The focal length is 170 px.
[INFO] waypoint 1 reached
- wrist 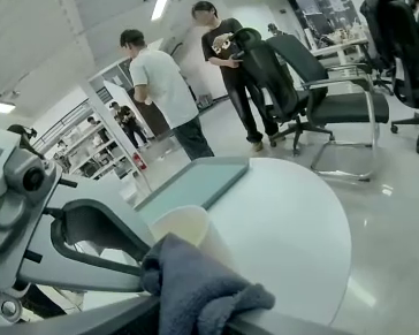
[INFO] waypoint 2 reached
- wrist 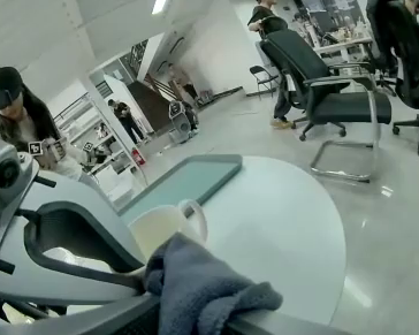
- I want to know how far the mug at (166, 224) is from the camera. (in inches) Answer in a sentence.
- In camera coordinates, the mug at (166, 224) has a depth of 6.2 inches.
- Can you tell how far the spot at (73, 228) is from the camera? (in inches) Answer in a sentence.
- Measured from the camera, the spot at (73, 228) is 3.7 inches away.
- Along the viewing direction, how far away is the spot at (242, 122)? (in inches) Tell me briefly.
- The spot at (242, 122) is at a depth of 124.8 inches.
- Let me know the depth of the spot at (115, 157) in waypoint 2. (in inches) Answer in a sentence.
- The camera sees the spot at (115, 157) in waypoint 2 at a depth of 140.9 inches.
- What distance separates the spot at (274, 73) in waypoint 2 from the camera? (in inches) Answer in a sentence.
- From the lens, the spot at (274, 73) in waypoint 2 is about 162.2 inches away.
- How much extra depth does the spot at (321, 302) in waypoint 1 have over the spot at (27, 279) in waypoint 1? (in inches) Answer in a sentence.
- The spot at (321, 302) in waypoint 1 is more remote from the camera than the spot at (27, 279) in waypoint 1 by 2.5 inches.
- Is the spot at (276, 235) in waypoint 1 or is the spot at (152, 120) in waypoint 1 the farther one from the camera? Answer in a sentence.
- Of the two, the spot at (276, 235) in waypoint 1 and the spot at (152, 120) in waypoint 1, the farther is the spot at (152, 120) in waypoint 1.
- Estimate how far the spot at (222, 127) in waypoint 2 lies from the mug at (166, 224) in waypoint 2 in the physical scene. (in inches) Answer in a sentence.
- Measured point to point, the mug at (166, 224) in waypoint 2 and the spot at (222, 127) in waypoint 2 are 133.5 inches apart.
